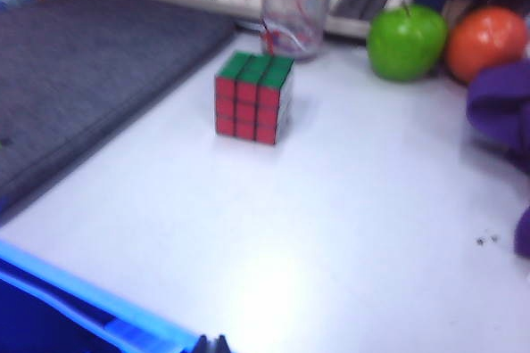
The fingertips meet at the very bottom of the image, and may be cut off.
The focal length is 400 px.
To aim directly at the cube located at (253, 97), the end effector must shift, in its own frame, down.
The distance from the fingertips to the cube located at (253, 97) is 26.2 centimeters.
